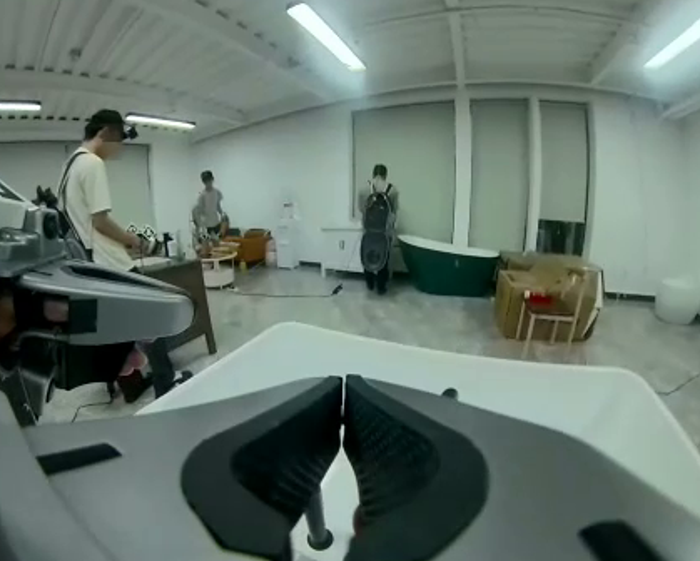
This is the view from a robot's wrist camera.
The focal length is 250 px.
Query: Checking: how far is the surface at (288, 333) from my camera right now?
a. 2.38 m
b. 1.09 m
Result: b
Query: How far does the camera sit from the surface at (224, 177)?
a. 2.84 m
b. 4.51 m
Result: b
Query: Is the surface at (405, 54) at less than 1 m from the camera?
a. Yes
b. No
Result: b
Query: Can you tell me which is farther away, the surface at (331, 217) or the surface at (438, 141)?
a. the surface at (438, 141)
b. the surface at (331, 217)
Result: b
